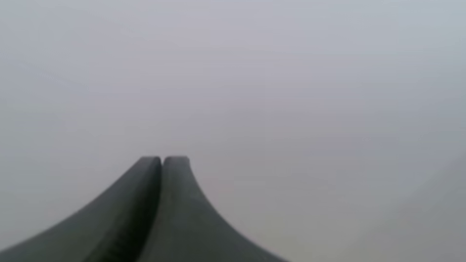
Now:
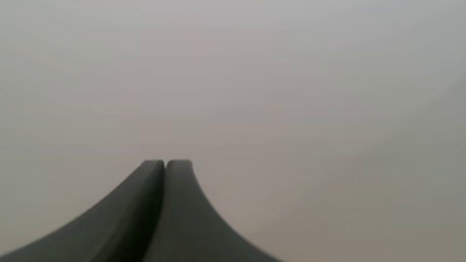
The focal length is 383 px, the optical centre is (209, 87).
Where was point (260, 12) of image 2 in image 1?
[240, 129]
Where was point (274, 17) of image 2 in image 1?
[254, 133]
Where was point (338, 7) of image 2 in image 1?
[316, 120]
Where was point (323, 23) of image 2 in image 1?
[302, 136]
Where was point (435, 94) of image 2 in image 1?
[408, 192]
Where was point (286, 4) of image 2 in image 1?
[265, 120]
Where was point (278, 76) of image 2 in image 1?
[259, 187]
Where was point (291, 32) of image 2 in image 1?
[271, 146]
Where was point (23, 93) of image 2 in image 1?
[7, 217]
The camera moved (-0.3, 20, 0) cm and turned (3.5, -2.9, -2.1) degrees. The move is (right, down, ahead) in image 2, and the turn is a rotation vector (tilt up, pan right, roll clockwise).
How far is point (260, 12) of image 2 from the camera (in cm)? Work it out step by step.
In image 1: (240, 129)
Lens distortion: small
Without the rotation = (240, 129) rotated by (-3.5, 2.9, 2.1) degrees = (258, 155)
Parallax in y = 155 - 12 = 143 px
Pixels from centre = 155 - 87 = 68 px
Depth = (focal length × move down - pixels from centre × move ahead) / parallax = (383 × 20 - 68 × 0) / 143 = (7660 - 0) / 143 = 7660 / 143 = 53.6 cm
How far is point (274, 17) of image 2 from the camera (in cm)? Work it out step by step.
In image 1: (254, 133)
Lens distortion: small
Without the rotation = (254, 133) rotated by (-3.5, 2.9, 2.1) degrees = (272, 159)
Parallax in y = 159 - 17 = 142 px
Pixels from centre = 159 - 87 = 72 px
Depth = (focal length × move down - pixels from centre × move ahead) / parallax = (383 × 20 - 72 × 0) / 142 = (7660 - 0) / 142 = 7660 / 142 = 53.9 cm
